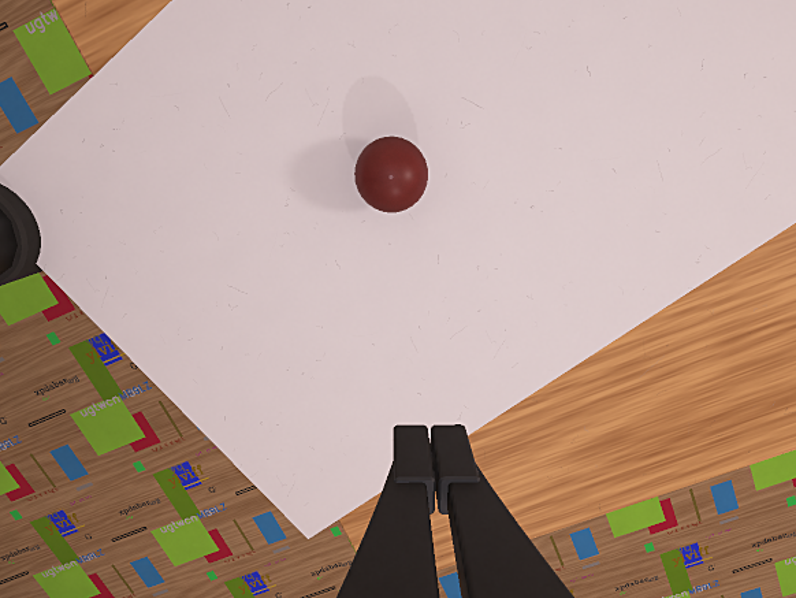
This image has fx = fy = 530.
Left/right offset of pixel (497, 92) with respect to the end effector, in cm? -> 7.5 cm right
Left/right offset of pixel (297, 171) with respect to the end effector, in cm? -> 8.6 cm left
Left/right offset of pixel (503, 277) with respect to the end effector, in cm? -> 8.9 cm right
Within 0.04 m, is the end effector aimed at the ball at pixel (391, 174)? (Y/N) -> N
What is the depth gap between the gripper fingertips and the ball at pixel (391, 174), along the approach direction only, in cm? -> About 26.8 cm
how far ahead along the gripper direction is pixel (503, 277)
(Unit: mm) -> About 326 mm
